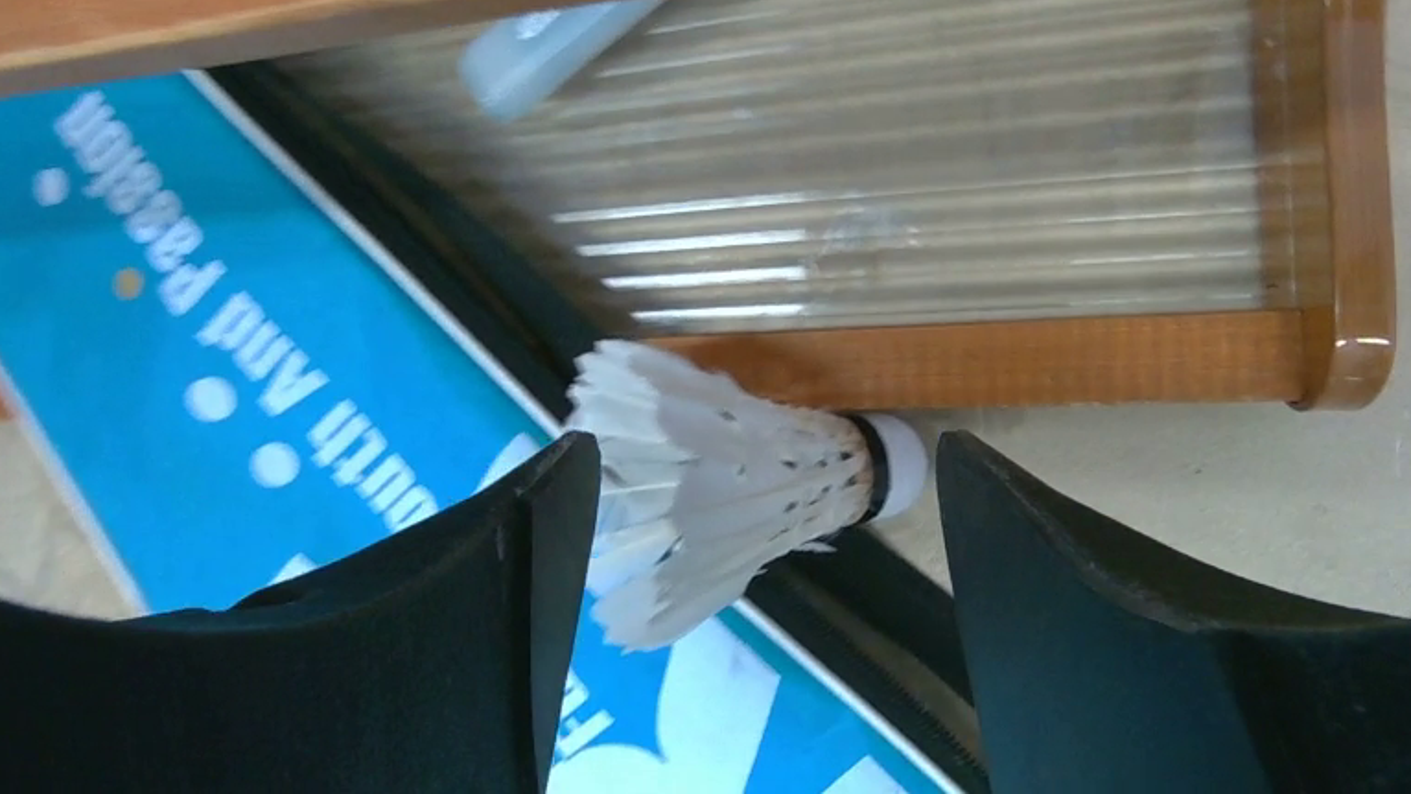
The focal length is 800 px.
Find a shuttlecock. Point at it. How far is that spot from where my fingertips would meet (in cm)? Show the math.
Where the fingertips would meet: pixel (766, 446), depth: about 15.0 cm
Shuttlecock: pixel (741, 476), depth: about 15.5 cm
Forward = object depth - fingertip depth = 15.5 - 15.0 = 0.5 cm
Right of the fingertips: about -0.5 cm
Down from the fingertips: about 0.6 cm
Total distance = sqrt(forward^2 + right^2 + down^2) = sqrt(0.5^2 + (-0.5)^2 + 0.6^2) = 0.9 cm
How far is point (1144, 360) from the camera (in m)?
0.177
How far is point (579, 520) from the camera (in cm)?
13.2
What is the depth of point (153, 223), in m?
0.214
